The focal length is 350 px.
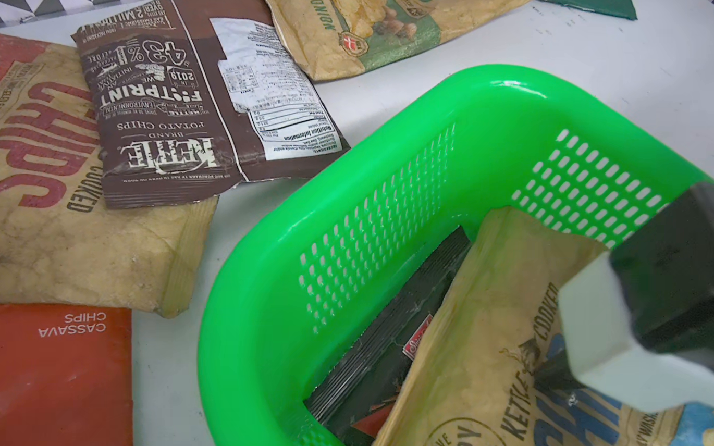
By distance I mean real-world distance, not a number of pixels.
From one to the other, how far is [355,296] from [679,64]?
51.0cm

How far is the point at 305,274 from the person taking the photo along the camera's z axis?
16.8cm

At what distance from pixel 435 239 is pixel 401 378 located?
101 millimetres

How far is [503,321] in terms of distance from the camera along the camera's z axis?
0.19m

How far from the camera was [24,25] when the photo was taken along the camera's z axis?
315mm

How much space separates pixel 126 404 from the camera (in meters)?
0.17

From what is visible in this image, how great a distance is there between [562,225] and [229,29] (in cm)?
28.8

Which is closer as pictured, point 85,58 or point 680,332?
point 680,332

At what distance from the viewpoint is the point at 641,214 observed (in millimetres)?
212

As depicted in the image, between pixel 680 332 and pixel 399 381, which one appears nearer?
pixel 680 332

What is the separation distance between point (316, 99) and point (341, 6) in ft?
0.33

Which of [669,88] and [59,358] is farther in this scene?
[669,88]

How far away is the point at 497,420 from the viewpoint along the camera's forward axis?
6.14 inches

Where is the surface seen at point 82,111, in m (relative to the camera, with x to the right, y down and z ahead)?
(-0.182, -0.068, 0.239)

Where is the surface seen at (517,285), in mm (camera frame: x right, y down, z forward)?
(93, 35, 204)

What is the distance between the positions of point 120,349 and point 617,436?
0.852ft

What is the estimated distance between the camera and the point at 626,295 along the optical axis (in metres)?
0.09

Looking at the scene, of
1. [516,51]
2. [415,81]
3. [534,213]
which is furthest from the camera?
[516,51]

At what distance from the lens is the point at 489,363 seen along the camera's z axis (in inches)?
6.78

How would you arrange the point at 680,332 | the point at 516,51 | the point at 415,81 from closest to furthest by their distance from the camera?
the point at 680,332
the point at 415,81
the point at 516,51

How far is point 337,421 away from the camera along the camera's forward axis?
19.2 centimetres

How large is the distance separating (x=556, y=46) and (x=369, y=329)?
0.40 m

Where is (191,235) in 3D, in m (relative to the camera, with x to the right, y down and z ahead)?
(-0.103, 0.008, 0.217)
